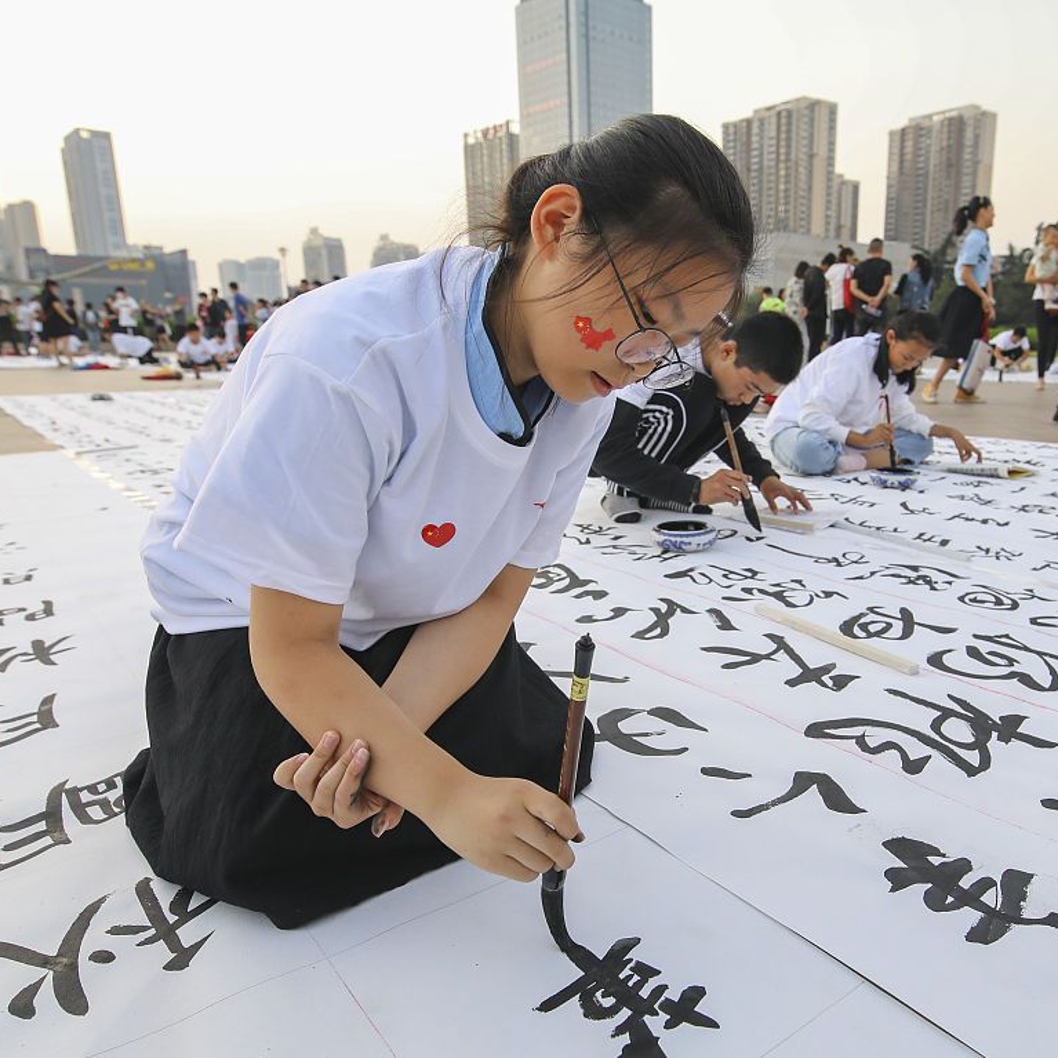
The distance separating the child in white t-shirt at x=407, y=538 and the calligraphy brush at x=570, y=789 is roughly 29.1 cm.
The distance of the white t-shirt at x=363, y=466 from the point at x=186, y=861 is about 46.7 cm.
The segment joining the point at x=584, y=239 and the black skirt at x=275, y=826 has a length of 63.2 cm.
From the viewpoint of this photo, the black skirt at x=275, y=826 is 98.5 cm away.
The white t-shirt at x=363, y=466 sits 88.0 cm from the camera.
